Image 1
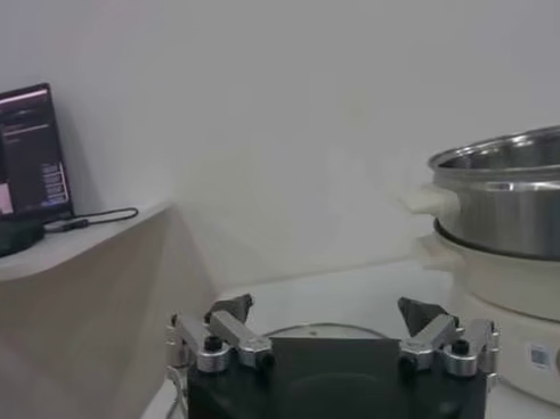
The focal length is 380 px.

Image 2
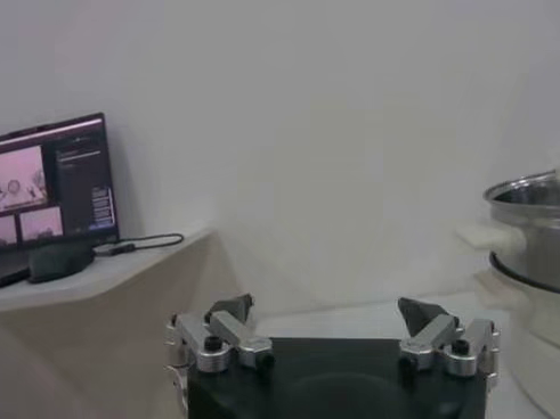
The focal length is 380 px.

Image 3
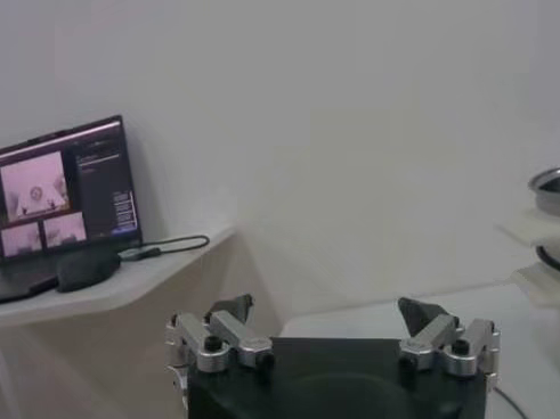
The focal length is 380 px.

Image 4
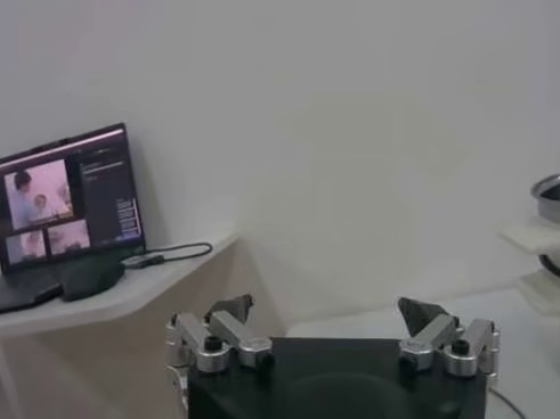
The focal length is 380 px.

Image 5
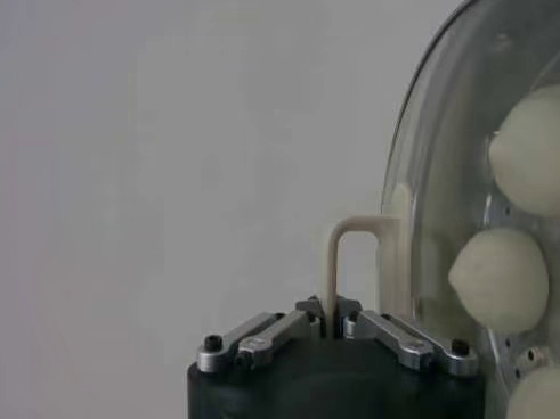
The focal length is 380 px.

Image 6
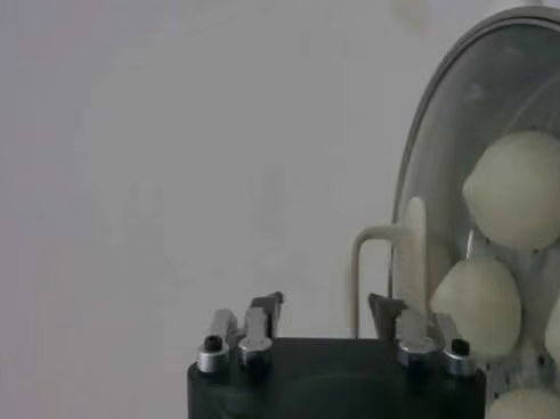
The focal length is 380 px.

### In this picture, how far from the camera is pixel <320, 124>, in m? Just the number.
0.531

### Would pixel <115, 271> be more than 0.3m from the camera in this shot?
Yep

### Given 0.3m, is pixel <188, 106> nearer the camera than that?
Nope

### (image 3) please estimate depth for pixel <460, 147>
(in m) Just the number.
0.616

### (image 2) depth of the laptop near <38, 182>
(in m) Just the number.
0.822

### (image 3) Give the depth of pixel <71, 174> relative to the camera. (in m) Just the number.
0.806

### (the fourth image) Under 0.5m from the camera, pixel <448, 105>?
Nope

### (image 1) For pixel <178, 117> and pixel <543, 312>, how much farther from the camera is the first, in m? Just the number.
0.440

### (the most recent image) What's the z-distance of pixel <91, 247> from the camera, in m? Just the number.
0.540

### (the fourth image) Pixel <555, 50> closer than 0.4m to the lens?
Nope

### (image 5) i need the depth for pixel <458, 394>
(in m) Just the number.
0.129

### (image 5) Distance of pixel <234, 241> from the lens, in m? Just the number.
0.503

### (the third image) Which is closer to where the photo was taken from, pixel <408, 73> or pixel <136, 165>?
pixel <408, 73>

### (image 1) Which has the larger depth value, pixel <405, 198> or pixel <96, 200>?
pixel <96, 200>

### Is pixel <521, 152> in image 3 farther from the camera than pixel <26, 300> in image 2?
Yep

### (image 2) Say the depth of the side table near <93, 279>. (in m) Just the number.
0.470

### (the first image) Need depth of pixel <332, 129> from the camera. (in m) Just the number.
0.681

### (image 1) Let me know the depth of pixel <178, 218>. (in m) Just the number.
0.770

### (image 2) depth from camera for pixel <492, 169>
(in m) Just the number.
0.624

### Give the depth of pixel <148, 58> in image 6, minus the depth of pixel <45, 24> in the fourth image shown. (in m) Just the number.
-0.270

